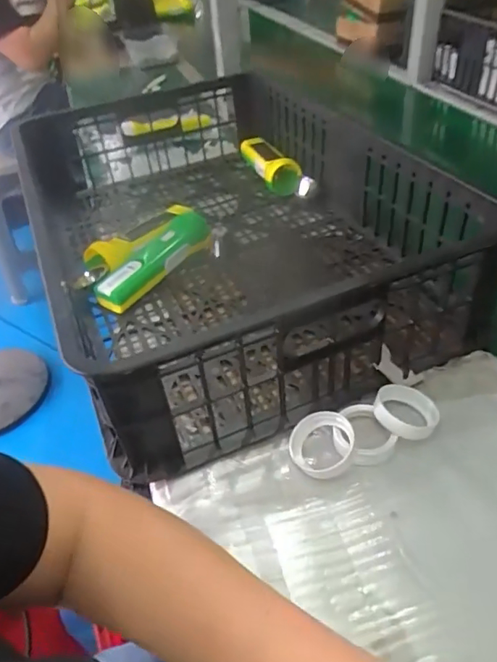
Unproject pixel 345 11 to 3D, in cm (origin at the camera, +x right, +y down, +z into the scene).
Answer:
(24.6, -81.0, 130.9)

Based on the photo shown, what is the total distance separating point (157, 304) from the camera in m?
0.593

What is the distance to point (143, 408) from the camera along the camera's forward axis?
378 millimetres

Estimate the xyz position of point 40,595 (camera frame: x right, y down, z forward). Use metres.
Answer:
(-0.120, 0.152, 0.297)

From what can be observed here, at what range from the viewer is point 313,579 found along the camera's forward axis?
13.83 inches

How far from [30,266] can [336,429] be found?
1.737 metres

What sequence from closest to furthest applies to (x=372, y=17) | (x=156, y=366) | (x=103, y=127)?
(x=156, y=366), (x=103, y=127), (x=372, y=17)

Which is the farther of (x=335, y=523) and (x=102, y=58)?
(x=102, y=58)

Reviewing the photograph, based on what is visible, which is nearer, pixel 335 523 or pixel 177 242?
pixel 335 523

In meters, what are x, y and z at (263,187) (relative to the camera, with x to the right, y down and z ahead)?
(0.023, -0.220, 0.793)

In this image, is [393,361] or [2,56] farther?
[2,56]

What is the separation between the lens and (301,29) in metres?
1.642

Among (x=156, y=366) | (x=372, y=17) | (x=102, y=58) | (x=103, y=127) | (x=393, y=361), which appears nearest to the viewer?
(x=156, y=366)

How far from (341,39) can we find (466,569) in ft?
4.965

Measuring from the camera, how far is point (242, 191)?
0.809 metres

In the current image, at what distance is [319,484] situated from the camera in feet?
1.338

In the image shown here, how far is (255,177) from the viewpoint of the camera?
2.675 feet

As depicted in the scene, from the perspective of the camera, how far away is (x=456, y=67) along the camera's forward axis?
1159mm

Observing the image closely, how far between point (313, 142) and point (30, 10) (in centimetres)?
179.0

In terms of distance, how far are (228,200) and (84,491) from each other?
1.791ft

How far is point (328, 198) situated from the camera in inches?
28.46

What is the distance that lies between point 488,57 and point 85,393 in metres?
1.396

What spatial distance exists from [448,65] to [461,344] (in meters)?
0.973
